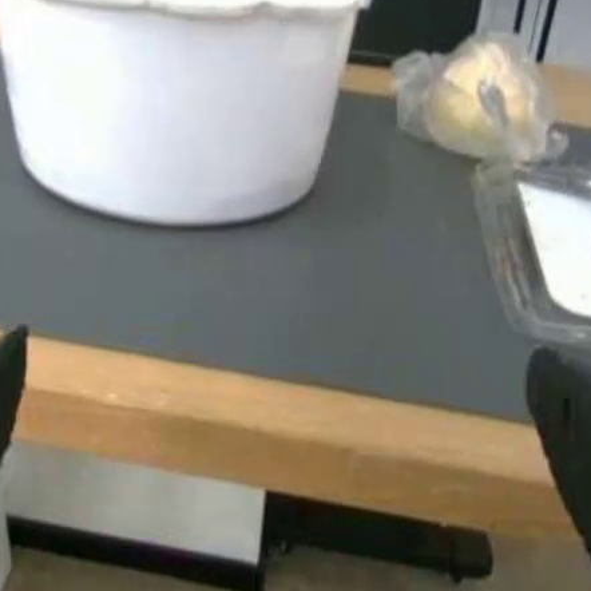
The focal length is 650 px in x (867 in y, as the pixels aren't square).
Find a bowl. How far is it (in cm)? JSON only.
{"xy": [179, 86], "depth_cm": 30.3}
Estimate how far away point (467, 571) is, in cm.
130.4
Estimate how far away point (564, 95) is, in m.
0.684
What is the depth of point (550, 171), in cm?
45.3
